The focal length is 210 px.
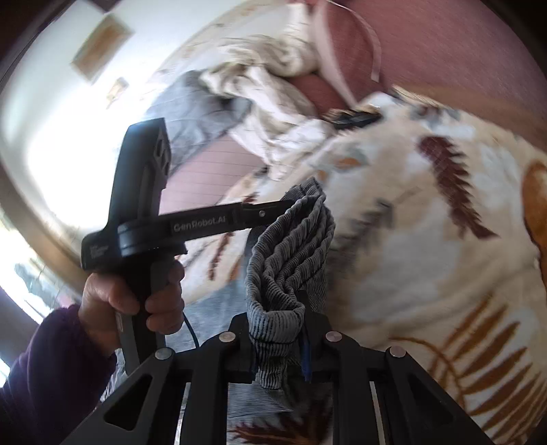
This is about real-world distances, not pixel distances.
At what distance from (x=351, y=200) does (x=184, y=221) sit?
0.218m

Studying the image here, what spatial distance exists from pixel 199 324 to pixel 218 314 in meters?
0.046

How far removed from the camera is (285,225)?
0.432 ft

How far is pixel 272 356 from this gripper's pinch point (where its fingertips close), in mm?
42

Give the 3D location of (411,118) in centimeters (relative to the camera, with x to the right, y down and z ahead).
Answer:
(23.7, -21.7, 26.8)

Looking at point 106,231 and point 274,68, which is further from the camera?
point 274,68

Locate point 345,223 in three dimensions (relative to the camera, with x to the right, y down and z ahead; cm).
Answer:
(8.3, -2.2, 24.4)

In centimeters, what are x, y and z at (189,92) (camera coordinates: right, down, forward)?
(-26.7, -45.7, 48.6)

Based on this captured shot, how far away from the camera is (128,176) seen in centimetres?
10.9

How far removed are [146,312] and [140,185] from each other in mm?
84

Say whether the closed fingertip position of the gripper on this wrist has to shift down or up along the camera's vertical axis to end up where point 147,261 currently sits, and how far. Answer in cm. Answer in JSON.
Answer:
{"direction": "up", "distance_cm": 2.4}

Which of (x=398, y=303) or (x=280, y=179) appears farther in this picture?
(x=280, y=179)

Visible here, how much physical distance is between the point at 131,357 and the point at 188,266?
0.365 metres

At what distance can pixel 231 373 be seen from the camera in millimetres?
65

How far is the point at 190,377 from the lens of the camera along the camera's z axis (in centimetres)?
6.3

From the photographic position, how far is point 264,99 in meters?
0.446

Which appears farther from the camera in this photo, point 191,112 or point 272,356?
point 191,112

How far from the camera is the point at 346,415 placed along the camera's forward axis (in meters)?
0.041

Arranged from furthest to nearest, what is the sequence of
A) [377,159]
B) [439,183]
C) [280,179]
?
1. [280,179]
2. [377,159]
3. [439,183]

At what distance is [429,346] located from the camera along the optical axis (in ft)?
0.337

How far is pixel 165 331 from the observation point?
0.404ft

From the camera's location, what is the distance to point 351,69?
0.417 metres

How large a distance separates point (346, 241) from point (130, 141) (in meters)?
0.225

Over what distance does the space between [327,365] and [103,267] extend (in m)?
0.136

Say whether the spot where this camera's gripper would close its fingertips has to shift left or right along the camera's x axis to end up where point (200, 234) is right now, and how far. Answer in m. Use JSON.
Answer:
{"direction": "left", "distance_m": 0.045}

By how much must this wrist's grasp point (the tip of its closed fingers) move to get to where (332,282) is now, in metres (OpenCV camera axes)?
(0.054, 0.005, 0.074)

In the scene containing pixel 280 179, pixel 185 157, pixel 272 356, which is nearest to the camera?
pixel 272 356
